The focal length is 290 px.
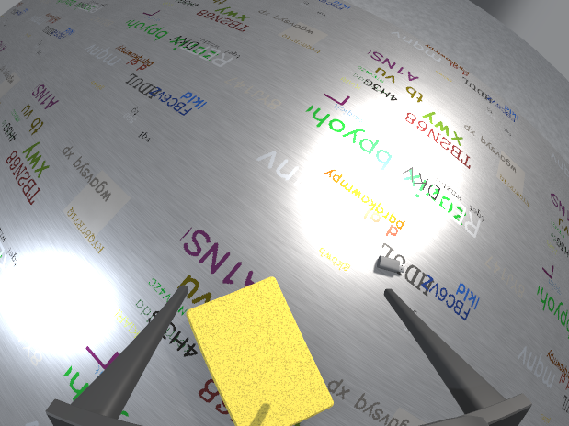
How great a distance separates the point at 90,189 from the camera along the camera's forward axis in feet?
0.844

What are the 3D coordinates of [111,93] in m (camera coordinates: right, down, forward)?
(-0.224, -0.159, 0.312)

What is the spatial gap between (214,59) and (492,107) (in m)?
0.456

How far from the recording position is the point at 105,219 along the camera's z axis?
0.247m

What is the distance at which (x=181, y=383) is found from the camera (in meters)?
0.200

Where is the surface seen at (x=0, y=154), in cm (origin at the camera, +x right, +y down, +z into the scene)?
(-39.1, -8.3, 25.9)

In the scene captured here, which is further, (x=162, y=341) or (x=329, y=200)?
(x=329, y=200)

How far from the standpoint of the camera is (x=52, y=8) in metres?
0.422

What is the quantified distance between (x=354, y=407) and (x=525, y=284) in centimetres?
26.1

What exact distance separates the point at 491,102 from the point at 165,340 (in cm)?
58.4

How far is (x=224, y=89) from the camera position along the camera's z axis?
1.073 ft

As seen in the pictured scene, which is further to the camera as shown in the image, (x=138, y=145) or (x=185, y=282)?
(x=138, y=145)

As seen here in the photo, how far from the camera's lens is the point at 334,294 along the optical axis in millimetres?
246

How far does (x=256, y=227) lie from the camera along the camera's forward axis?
10.33 inches

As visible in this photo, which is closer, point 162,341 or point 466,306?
point 162,341

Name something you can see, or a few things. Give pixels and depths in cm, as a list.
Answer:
- plug [390,264]: 25.4 cm
- sponge [259,359]: 19.1 cm

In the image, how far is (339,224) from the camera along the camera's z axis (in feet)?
0.895

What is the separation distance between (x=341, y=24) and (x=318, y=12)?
0.167 ft
